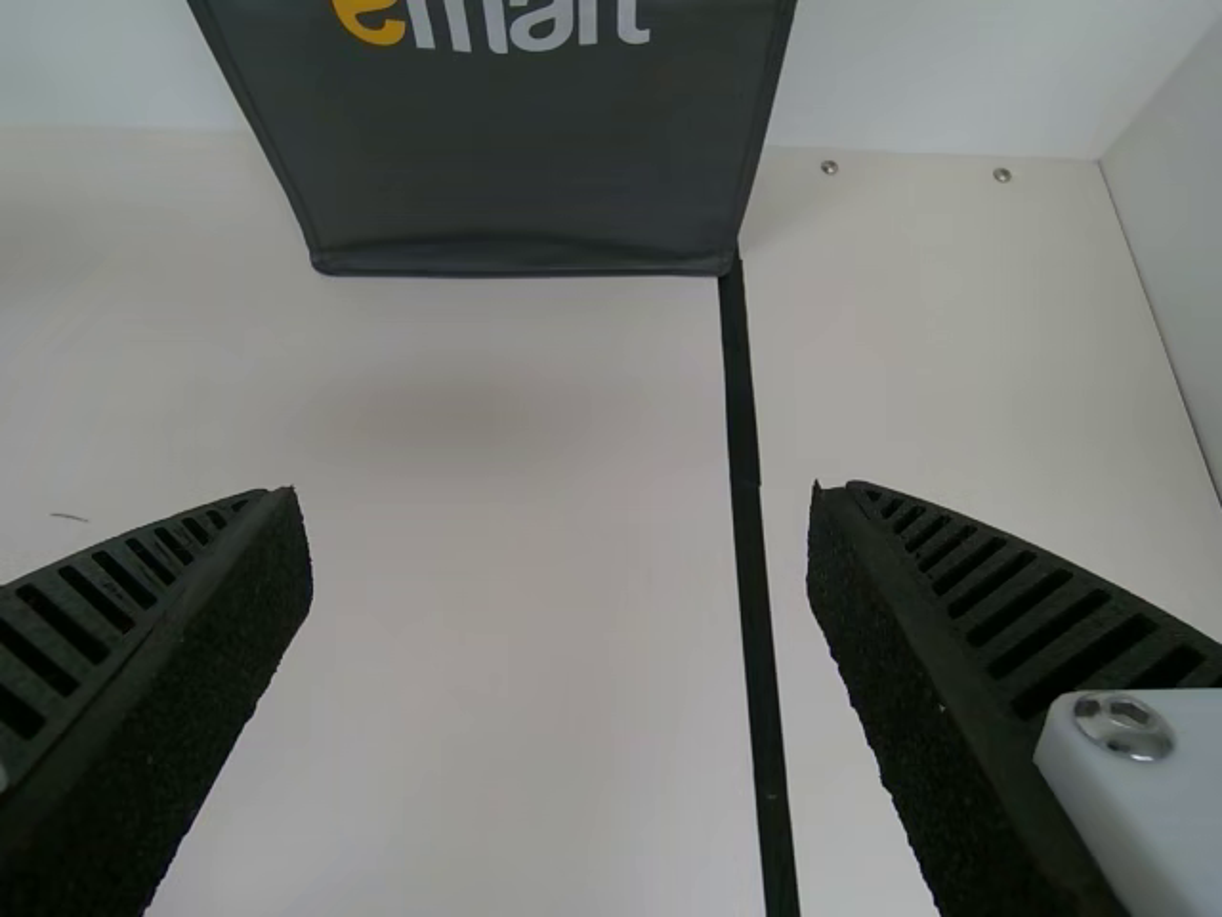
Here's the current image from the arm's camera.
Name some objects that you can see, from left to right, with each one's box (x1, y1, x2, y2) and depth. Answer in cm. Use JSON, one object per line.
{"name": "dark gray emart bag", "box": [189, 0, 792, 275], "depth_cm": 41.5}
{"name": "black tape strip", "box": [718, 252, 800, 917], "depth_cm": 42.4}

